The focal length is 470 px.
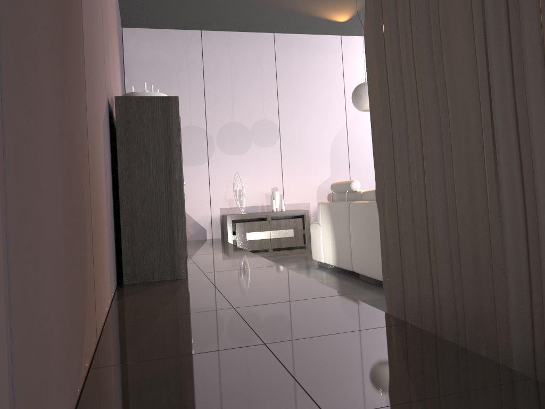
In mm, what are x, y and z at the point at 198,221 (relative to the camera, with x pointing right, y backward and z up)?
(-962, -6106, -519)

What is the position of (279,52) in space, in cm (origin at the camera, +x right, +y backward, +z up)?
(10, -651, 178)

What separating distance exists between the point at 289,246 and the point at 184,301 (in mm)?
3920

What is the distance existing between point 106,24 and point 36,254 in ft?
8.18

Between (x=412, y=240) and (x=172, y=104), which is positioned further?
(x=172, y=104)

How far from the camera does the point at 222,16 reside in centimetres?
580

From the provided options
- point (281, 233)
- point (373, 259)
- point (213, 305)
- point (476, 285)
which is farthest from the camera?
point (281, 233)

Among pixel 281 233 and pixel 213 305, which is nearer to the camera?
pixel 213 305

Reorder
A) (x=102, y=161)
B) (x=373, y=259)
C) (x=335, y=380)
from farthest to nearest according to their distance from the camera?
1. (x=373, y=259)
2. (x=102, y=161)
3. (x=335, y=380)

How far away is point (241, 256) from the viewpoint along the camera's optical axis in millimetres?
3630

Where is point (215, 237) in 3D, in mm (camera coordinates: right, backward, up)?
(-740, -6158, -739)

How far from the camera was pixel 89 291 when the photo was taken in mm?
1422

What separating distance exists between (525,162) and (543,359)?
0.52m

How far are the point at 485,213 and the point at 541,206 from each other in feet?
0.74

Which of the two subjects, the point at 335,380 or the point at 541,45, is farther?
the point at 541,45

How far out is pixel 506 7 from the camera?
1325 mm

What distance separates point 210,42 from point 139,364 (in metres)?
5.49

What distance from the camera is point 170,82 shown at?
20.0ft

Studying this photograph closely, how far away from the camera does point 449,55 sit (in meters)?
1.54

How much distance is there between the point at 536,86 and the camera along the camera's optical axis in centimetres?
122

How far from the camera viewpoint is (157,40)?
20.0 ft

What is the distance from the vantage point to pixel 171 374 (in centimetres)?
123

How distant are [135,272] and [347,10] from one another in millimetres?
4460
